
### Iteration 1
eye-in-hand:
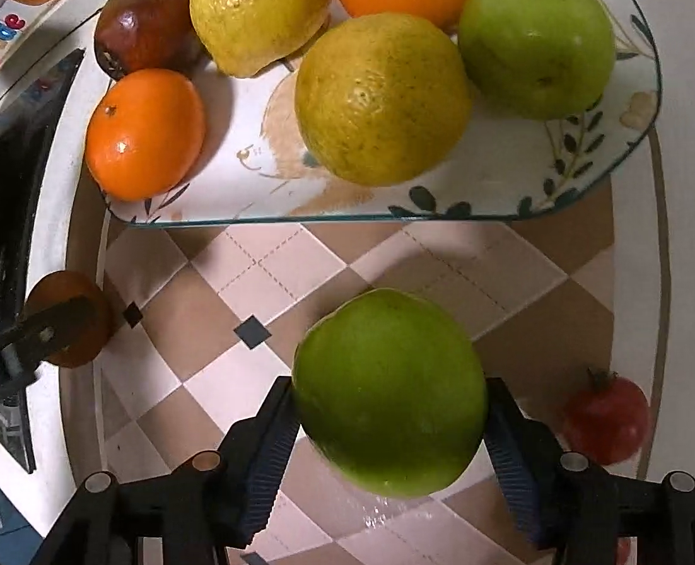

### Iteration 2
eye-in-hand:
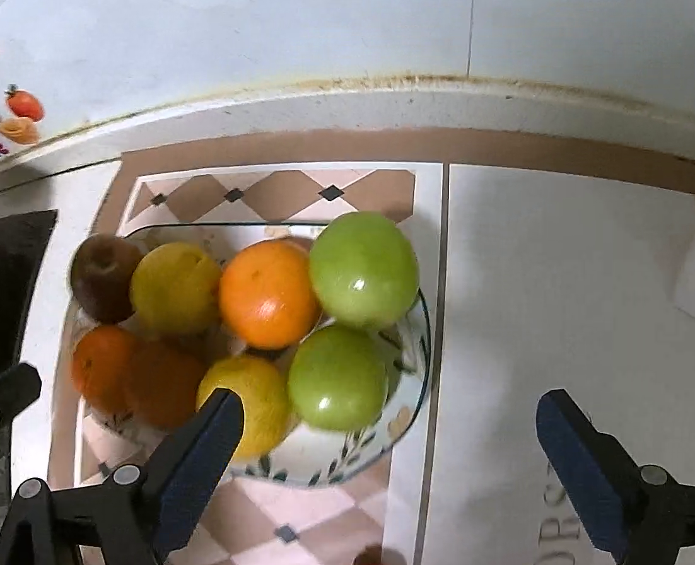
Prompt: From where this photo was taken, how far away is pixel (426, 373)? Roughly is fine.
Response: 8 inches

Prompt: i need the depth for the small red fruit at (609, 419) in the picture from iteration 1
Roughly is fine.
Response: 4 inches

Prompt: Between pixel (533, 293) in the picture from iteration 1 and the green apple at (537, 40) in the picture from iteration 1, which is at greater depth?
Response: pixel (533, 293) in the picture from iteration 1

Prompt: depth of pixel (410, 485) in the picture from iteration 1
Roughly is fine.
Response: 4 inches

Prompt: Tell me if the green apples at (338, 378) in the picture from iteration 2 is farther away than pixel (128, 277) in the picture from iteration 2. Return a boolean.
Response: false

